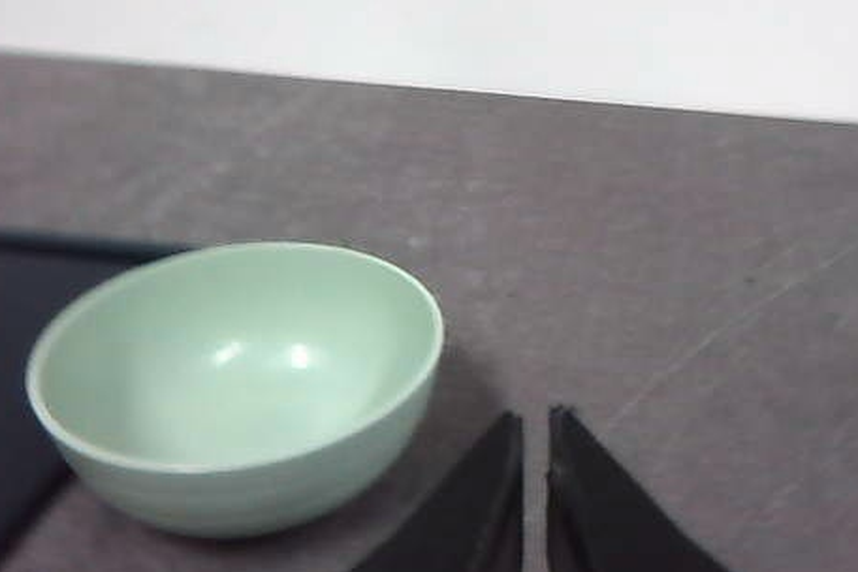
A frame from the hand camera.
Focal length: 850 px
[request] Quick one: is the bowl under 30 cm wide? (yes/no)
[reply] yes
